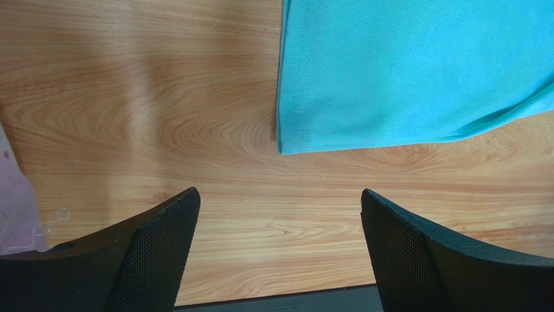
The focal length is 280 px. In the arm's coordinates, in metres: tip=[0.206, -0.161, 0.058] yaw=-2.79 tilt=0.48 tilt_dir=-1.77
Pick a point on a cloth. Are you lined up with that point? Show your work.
Cloth: at (408, 72)
Where the gripper would land: (260, 152)
Offset right in the image: about 0.105 m
Offset up in the image: about 0.051 m
Image right, in the arm's axes = (cos(yaw), sin(yaw)) = (cos(-2.79), sin(-2.79)) = (-0.939, -0.344)
Image up, in the arm's axes = (-sin(yaw), cos(yaw)) = (0.344, -0.939)
Move = offset right * image right + offset up * image up = 0.105 * (-0.939, -0.344) + 0.051 * (0.344, -0.939) = (-0.081, -0.084) m
New position = tip + move = (0.206, -0.161) + (-0.081, -0.084) = (0.125, -0.245) m
Length of the move = sqrt((-0.081)^2 + (-0.084)^2) = 0.117 m
Lined up (within 0.02 m)? 0.117 >= 0.02, so no
